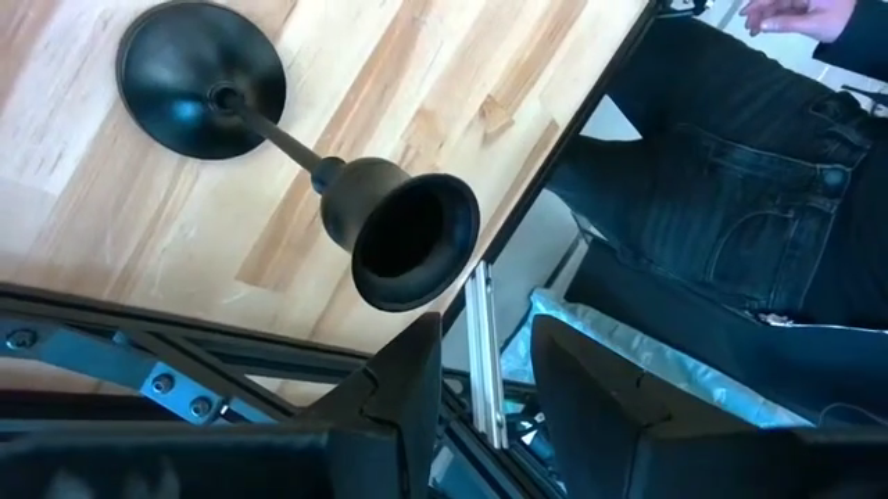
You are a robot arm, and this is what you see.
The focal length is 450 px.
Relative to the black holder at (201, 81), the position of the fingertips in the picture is lower.
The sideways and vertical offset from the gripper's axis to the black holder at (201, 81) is 11.7 cm to the left and 6.0 cm up.
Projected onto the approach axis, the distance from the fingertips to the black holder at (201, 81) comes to 10.9 cm.
